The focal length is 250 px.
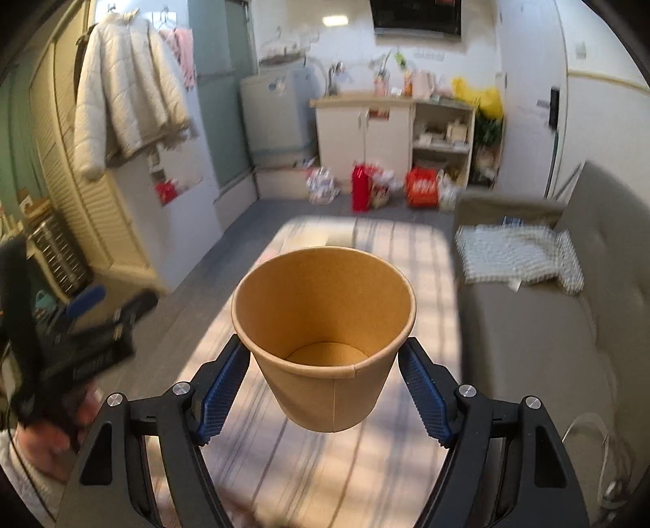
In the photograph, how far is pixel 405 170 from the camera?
174.7cm

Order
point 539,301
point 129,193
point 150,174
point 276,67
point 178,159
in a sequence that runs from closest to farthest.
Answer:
1. point 539,301
2. point 129,193
3. point 150,174
4. point 178,159
5. point 276,67

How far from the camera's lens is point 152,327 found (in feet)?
3.476

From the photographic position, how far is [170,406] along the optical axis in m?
0.065

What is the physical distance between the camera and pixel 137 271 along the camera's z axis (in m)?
1.286

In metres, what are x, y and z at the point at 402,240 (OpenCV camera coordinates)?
(0.173, -0.072, 0.542)

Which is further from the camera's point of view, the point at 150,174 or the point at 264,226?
the point at 264,226

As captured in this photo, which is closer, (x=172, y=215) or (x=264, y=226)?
(x=172, y=215)

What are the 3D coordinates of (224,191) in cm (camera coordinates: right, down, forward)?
(-74.7, -60.1, 167.3)

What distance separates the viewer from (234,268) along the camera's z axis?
1.376 m

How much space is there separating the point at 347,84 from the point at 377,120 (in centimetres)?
56.7

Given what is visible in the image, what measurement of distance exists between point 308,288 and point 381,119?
1.838 meters

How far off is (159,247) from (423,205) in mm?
1751

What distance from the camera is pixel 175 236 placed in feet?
4.031

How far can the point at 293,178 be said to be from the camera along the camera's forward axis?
1918 millimetres

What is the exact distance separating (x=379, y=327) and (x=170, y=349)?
1149 millimetres

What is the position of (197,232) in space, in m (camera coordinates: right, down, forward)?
(-0.796, -0.252, 1.405)

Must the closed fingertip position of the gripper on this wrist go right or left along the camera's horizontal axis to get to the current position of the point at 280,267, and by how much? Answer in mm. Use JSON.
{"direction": "left", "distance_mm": 27}

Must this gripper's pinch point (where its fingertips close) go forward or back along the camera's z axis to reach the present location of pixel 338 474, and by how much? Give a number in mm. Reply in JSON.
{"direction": "forward", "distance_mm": 86}

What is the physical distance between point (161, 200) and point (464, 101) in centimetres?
218.6

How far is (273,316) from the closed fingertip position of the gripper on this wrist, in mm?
36

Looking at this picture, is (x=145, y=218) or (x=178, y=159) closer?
(x=145, y=218)

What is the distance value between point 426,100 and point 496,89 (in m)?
0.625

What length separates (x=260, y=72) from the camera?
5.461 ft

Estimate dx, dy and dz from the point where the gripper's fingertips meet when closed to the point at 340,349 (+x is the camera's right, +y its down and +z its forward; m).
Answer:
(0.009, 0.017, 0.039)

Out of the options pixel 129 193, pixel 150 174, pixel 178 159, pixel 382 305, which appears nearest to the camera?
pixel 382 305

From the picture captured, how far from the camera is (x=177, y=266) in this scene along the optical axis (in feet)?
4.191
